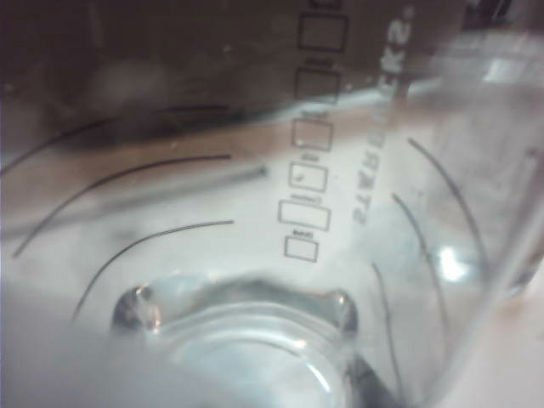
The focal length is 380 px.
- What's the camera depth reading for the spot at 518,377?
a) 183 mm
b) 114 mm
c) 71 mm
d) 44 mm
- a) 183 mm
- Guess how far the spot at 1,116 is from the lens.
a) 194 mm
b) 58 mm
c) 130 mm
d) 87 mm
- a) 194 mm
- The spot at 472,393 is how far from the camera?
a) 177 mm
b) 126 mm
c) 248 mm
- a) 177 mm
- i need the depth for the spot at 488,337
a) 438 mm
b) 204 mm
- b) 204 mm
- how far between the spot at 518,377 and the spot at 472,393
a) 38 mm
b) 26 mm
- b) 26 mm
